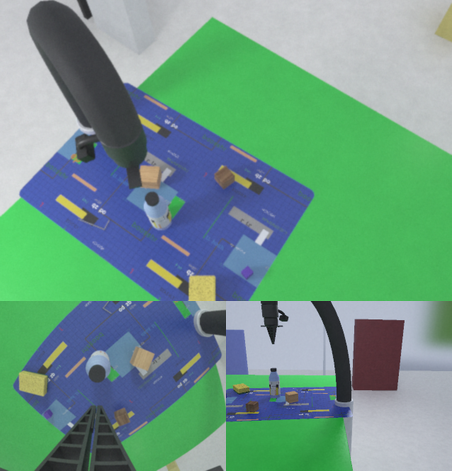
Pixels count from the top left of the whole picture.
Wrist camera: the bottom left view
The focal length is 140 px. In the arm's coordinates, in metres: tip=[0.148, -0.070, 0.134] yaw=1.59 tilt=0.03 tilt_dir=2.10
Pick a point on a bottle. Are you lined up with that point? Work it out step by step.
Bottle: at (98, 370)
Spot straight below the gripper: (100, 372)
Gap right in the image ≈ -0.003 m
Gap up in the image ≈ 0.004 m
Image right, in the arm's axes = (cos(yaw), sin(yaw)) = (cos(1.59), sin(1.59)) = (-0.019, 1.000)
Image up, in the arm's axes = (-sin(yaw), cos(yaw)) = (-1.000, -0.019)
Move = gap right × image right + gap up × image up = -0.003 × (-0.019, 1.000) + 0.004 × (-1.000, -0.019) = (-0.004, -0.003) m
New position = tip + move = (0.148, -0.070) + (-0.004, -0.003) = (0.144, -0.073) m
Distance to move = √((-0.004)² + (-0.003)²) = 0.005 m
Lined up (within 0.02 m)? 0.005 < 0.02, so yes
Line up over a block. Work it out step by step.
Block: at (141, 358)
Spot straight below the gripper: (100, 372)
Gap right in the image ≈ 0.102 m
Gap up in the image ≈ 0.006 m
Image right, in the arm's axes = (cos(yaw), sin(yaw)) = (cos(1.59), sin(1.59)) = (-0.019, 1.000)
Image up, in the arm's axes = (-sin(yaw), cos(yaw)) = (-1.000, -0.019)
Move = gap right × image right + gap up × image up = 0.102 × (-0.019, 1.000) + 0.006 × (-1.000, -0.019) = (-0.008, 0.102) m
New position = tip + move = (0.148, -0.070) + (-0.008, 0.102) = (0.140, 0.032) m
Distance to move = √((-0.008)² + 0.102²) = 0.102 m
Lined up before moving (within 0.02 m)? 0.102 ≥ 0.02, so no
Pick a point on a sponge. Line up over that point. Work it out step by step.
Sponge: at (33, 383)
Spot straight below the gripper: (100, 372)
Gap right in the image ≈ -0.200 m
Gap up in the image ≈ -0.058 m
Image right, in the arm's axes = (cos(yaw), sin(yaw)) = (cos(1.59), sin(1.59)) = (-0.019, 1.000)
Image up, in the arm's axes = (-sin(yaw), cos(yaw)) = (-1.000, -0.019)
Move = gap right × image right + gap up × image up = -0.200 × (-0.019, 1.000) + (-0.058) × (-1.000, -0.019) = (0.062, -0.199) m
New position = tip + move = (0.148, -0.070) + (0.062, -0.199) = (0.210, -0.269) m
Distance to move = √(0.062² + (-0.199)²) = 0.208 m
Lined up before moving (within 0.02 m)? 0.208 ≥ 0.02, so no
